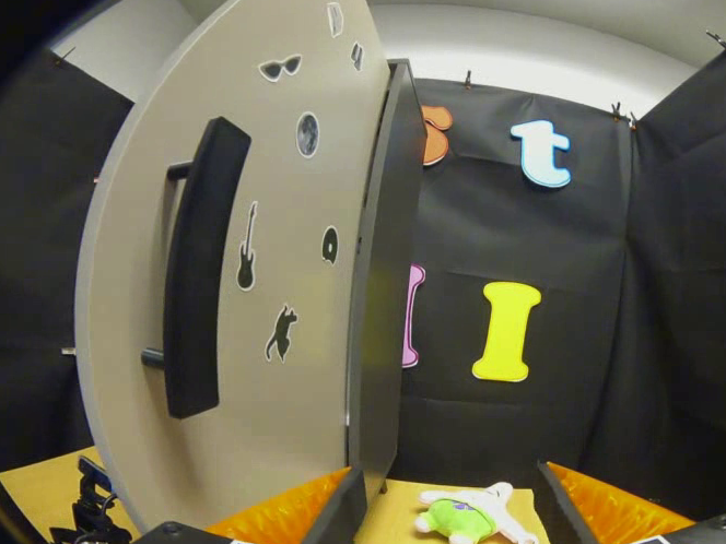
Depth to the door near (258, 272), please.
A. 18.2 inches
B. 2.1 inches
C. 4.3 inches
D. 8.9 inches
D. 8.9 inches
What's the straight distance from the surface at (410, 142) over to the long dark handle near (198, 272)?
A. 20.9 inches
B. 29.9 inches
A. 20.9 inches
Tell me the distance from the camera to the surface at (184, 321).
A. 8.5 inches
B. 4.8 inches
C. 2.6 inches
B. 4.8 inches
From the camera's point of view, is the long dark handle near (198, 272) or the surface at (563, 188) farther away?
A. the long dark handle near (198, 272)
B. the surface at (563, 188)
B. the surface at (563, 188)
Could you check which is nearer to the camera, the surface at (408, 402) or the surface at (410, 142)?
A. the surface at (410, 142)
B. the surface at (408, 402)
A. the surface at (410, 142)
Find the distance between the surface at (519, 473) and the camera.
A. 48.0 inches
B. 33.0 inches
B. 33.0 inches
